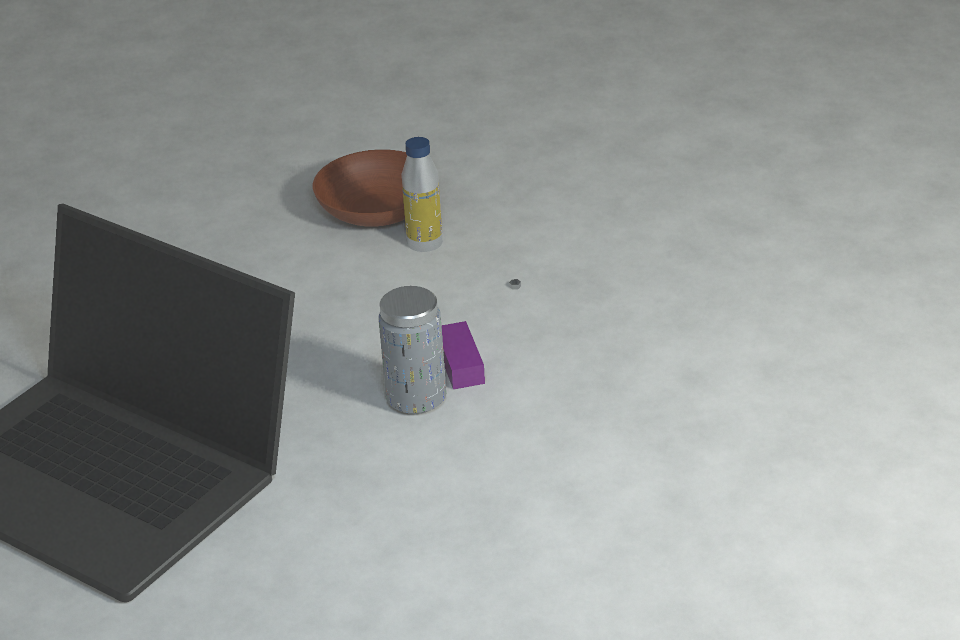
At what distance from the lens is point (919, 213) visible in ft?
8.16

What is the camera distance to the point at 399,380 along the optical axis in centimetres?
216.9

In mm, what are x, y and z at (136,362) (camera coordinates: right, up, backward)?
(-384, -47, -2185)

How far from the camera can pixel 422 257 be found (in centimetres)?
246.0

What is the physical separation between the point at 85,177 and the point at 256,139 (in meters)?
0.24

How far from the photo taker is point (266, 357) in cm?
207.1

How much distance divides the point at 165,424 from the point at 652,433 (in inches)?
21.32

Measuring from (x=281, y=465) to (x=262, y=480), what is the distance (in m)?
0.04

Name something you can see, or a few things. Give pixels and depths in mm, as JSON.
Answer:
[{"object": "jar", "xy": [412, 349], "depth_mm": 2141}, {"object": "block", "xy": [461, 356], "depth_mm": 2238}]

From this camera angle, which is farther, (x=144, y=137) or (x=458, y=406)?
(x=144, y=137)

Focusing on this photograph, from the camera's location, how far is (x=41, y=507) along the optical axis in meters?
2.08

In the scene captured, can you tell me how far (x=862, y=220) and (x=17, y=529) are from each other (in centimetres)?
111.6

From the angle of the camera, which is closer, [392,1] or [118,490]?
[118,490]

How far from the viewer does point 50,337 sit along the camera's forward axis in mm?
2257

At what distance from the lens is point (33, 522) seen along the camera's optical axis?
2.06m

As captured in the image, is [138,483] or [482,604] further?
[138,483]

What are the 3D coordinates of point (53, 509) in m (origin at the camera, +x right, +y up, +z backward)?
(-0.453, -0.201, -2.075)

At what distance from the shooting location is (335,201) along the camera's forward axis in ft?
8.40
